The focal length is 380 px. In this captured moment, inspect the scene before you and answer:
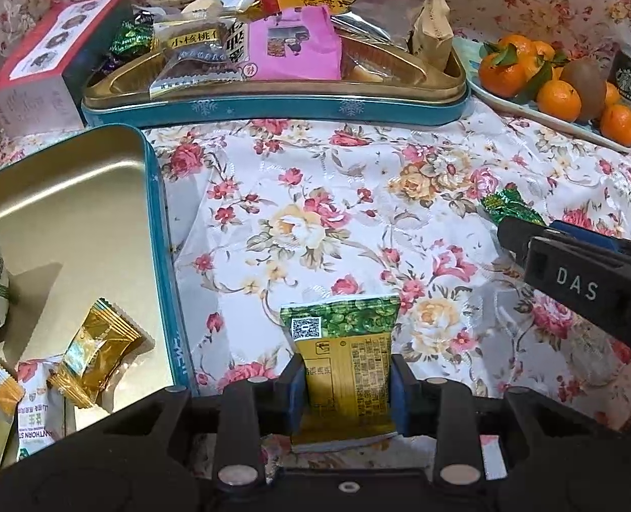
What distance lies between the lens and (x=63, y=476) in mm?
50

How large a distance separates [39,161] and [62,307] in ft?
0.348

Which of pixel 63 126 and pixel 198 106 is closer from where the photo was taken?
pixel 198 106

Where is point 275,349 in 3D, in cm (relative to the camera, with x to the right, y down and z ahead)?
(-1.9, 4.3, 17.0)

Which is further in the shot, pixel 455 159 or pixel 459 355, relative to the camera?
pixel 455 159

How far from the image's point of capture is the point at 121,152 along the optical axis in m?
0.220

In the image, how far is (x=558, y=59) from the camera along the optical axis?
0.307 metres

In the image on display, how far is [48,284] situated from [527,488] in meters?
0.241

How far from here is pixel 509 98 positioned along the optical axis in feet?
0.877

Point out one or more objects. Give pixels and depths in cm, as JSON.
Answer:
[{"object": "candy", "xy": [506, 202], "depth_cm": 21.8}, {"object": "open gold-lined tin", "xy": [158, 230], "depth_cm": 17.0}]

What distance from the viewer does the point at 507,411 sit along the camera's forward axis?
0.261 feet

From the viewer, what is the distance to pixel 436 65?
0.251 metres

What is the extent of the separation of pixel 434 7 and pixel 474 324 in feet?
0.825

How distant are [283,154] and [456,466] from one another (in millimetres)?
202

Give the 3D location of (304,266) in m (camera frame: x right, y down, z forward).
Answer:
(-0.006, 0.005, 0.194)

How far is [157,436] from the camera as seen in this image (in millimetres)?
69

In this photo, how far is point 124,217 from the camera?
20.7cm

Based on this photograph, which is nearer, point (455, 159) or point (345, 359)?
point (345, 359)
